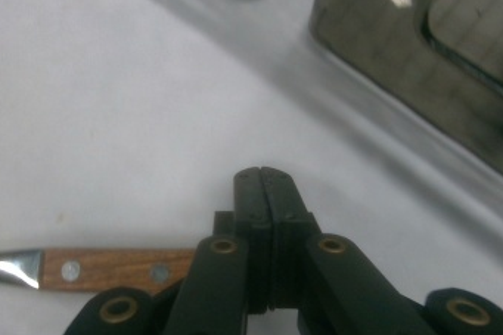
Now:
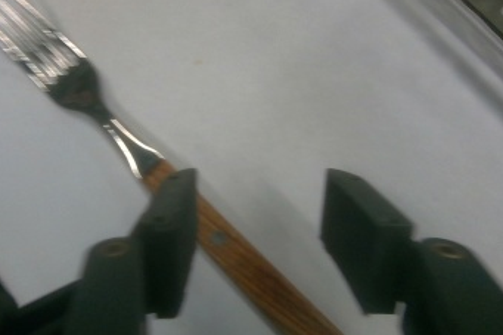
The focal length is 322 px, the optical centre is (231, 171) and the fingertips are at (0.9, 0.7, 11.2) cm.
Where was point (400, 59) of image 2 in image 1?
[318, 170]
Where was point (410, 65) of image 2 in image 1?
[332, 176]
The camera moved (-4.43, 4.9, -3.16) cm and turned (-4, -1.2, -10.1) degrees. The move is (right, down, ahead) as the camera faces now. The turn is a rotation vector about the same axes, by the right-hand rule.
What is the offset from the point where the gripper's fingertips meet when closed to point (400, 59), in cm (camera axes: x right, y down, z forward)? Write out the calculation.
Match in image 1: (318, 170)
Lens distortion: small
Without the rotation = (318, 170) rotated by (4, 1.2, 10.1) degrees = (326, 164)
Parallax in y = 164 − 59 = 105 px
Pixels from centre = 164 − 171 = -7 px
Depth = (focal length × move down − pixels from centre × move ahead) / parallax = (322 × 4.9 − (-7) × (-3.16)) / 105 = (1577.8 − 22.12) / 105 = 1555.68 / 105 = 14.8 cm
Right of the camera = (x − centre x) × depth / focal length = (400 − 231) × 14.8 / 322 = 7.8 cm
Down from the camera = (y − centre y) × depth / focal length = (59 − 171) × 14.8 / 322 = -5.1 cm
From the fingertips = (right, down, depth) − fingertips = (7.8, -5.1, 14.8) − (0.9, 0.7, 11.2) = (6.9, -5.8, 3.6) cm
Would the fingertips close on that exact spot? no
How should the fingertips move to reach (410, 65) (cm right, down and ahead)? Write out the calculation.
Match in image 1: (332, 176)
Lens distortion: small
Without the rotation = (332, 176) rotated by (4, 1.2, 10.1) degrees = (339, 172)
Parallax in y = 172 − 65 = 107 px
Pixels from centre = 172 − 171 = 1 px
Depth = (focal length × move down − pixels from centre × move ahead) / parallax = (322 × 4.9 − 1 × (-3.16)) / 107 = (1577.8 − (-3.16)) / 107 = 1580.96 / 107 = 14.8 cm
Right of the camera = (x − centre x) × depth / focal length = (410 − 231) × 14.8 / 322 = 8.2 cm
Down from the camera = (y − centre y) × depth / focal length = (65 − 171) × 14.8 / 322 = -4.9 cm
From the fingertips = (right, down, depth) − fingertips = (8.2, -4.9, 14.8) − (0.9, 0.7, 11.2) = (7.3, -5.6, 3.6) cm
Would the fingertips close on that exact spot? no
